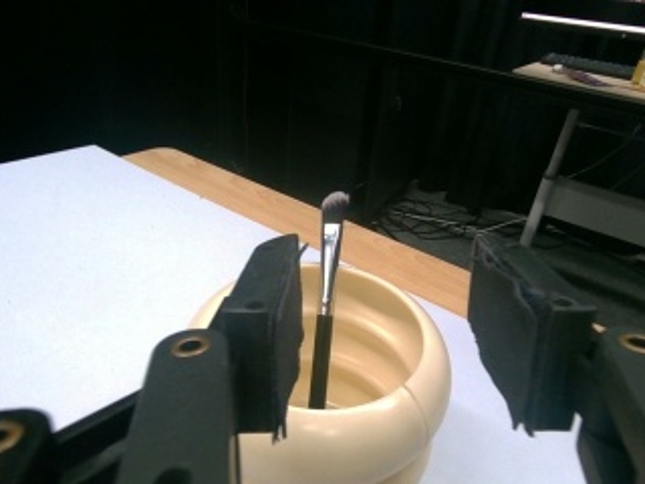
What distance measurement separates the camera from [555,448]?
9.48 inches

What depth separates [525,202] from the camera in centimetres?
196.4

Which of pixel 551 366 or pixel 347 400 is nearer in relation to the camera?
pixel 551 366

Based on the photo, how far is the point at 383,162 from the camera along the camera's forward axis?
1732 mm

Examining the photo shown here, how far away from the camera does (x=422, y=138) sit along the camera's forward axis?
2.059 metres

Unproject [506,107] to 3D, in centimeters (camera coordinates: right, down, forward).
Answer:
(79.0, -57.4, 182.4)

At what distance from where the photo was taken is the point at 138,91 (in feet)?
4.057

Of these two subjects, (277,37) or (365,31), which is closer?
(277,37)

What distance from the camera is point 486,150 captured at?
1926 millimetres

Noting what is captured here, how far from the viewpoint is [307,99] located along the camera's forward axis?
4.949ft

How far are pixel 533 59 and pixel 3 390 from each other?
1948 millimetres

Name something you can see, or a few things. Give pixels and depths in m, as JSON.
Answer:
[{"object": "brush", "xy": [329, 263], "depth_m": 0.187}, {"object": "cup", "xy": [394, 394], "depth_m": 0.142}]

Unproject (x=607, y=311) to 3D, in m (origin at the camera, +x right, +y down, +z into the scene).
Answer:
(1.019, 0.248, 1.499)

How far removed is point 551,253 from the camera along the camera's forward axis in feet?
5.955

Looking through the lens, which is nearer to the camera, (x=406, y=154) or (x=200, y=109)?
(x=200, y=109)

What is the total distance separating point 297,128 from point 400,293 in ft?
4.776

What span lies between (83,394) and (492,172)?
200.1cm

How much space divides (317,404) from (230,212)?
304 millimetres
